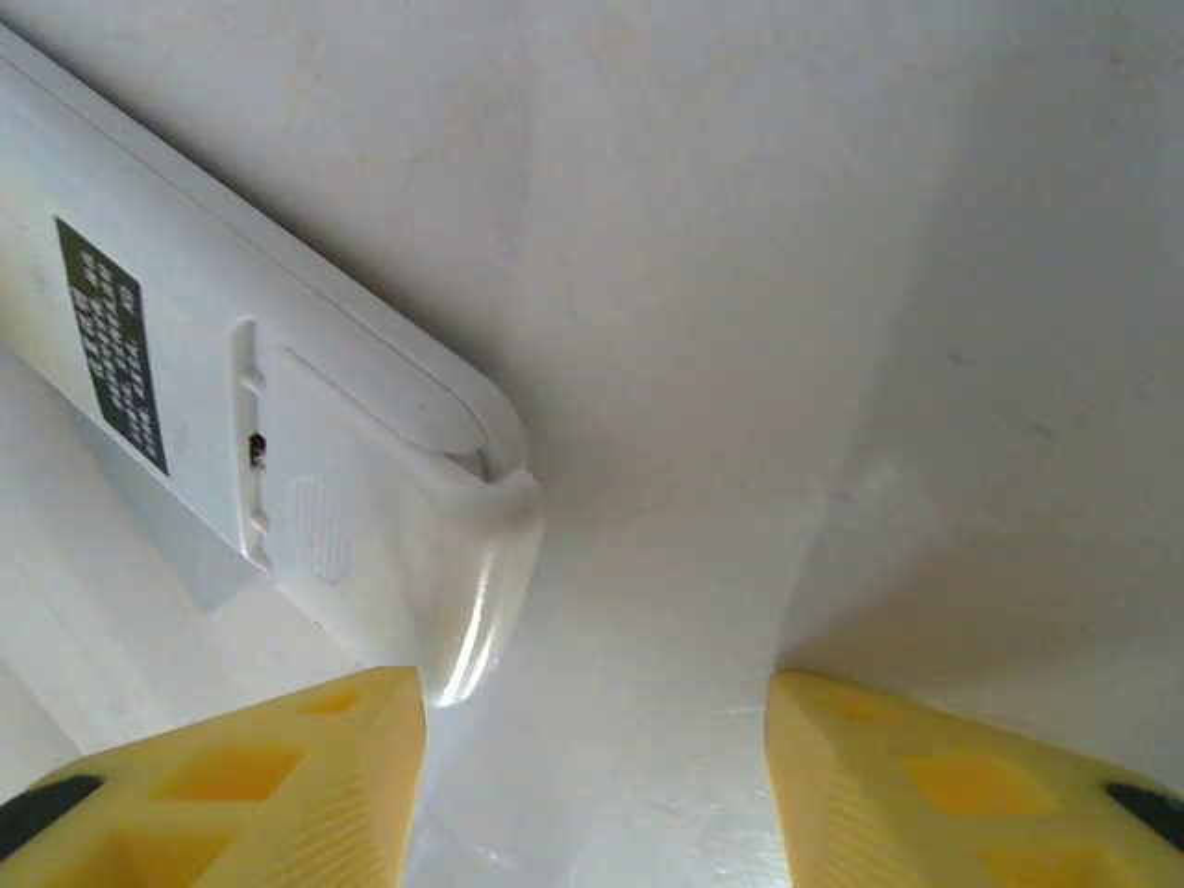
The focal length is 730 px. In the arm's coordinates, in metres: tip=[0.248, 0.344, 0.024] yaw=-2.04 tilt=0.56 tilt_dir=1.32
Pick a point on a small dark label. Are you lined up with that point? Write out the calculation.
Small dark label: at (108, 309)
Going straight down, the gripper lands at: (635, 653)
Gap right in the image ≈ -0.070 m
Gap up in the image ≈ 0.043 m
Image right, in the arm's axes = (cos(yaw), sin(yaw)) = (cos(-2.04), sin(-2.04)) = (-0.452, -0.892)
Image up, in the arm's axes = (-sin(yaw), cos(yaw)) = (0.892, -0.452)
Move = gap right × image right + gap up × image up = -0.070 × (-0.452, -0.892) + 0.043 × (0.892, -0.452) = (0.070, 0.043) m
Target = tip + move = (0.248, 0.344) + (0.070, 0.043) = (0.318, 0.387) m
Distance to move = √(0.070² + 0.043²) = 0.082 m
Lined up (within 0.02 m)? 0.082 ≥ 0.02, so no
